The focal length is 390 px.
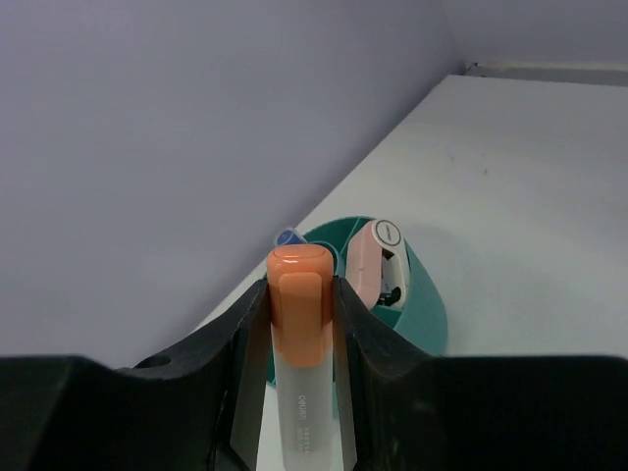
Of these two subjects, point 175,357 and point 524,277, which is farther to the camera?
point 524,277

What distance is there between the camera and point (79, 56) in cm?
37.7

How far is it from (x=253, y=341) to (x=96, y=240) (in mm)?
424

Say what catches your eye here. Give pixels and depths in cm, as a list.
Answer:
- orange-capped marker (298, 330): 13.8 cm
- teal divided pot (424, 307): 25.1 cm

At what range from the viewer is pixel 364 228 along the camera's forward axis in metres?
0.26

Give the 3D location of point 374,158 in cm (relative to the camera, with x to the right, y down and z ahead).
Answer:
(7.9, -10.7, 52.1)

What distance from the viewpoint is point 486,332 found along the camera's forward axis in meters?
0.29

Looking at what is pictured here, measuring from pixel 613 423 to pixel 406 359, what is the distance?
4.7cm

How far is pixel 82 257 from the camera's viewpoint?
44.8cm

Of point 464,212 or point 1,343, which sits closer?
point 464,212

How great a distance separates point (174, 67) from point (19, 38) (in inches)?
5.32

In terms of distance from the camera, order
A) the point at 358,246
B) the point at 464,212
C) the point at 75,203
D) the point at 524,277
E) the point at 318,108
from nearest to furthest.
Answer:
1. the point at 358,246
2. the point at 524,277
3. the point at 464,212
4. the point at 75,203
5. the point at 318,108

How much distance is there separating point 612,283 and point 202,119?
0.42m

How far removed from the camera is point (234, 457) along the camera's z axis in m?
0.08

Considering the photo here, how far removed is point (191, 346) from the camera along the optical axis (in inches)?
3.34

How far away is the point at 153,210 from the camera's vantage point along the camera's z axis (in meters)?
0.46

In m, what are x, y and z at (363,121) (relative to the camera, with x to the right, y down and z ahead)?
(0.066, -0.163, 0.538)

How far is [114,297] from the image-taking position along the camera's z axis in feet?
1.58
